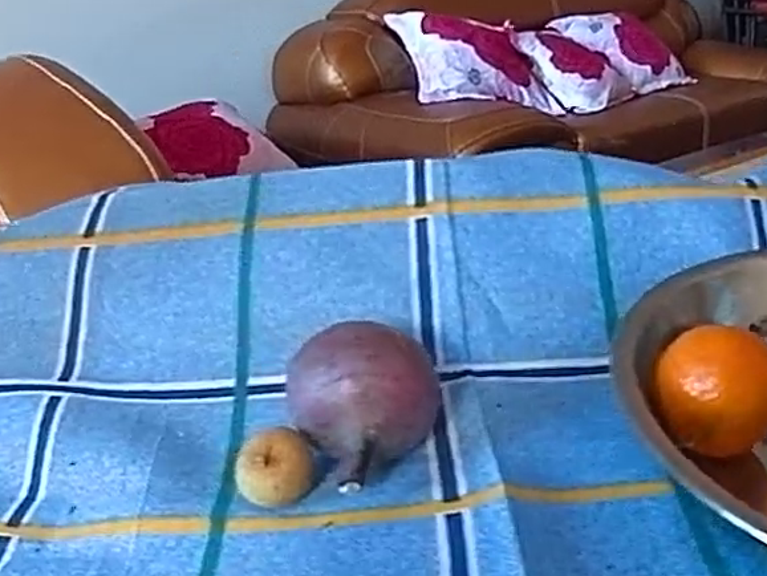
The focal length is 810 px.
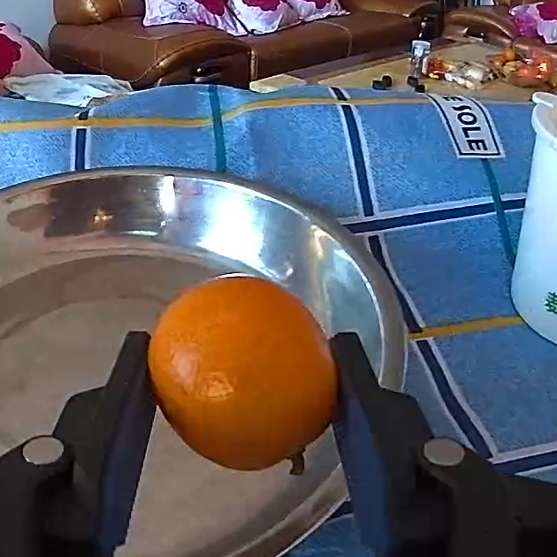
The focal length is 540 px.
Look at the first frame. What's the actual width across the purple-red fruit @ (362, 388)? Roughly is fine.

Around 5 centimetres.

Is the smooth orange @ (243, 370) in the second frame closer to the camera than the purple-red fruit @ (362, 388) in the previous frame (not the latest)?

Yes.

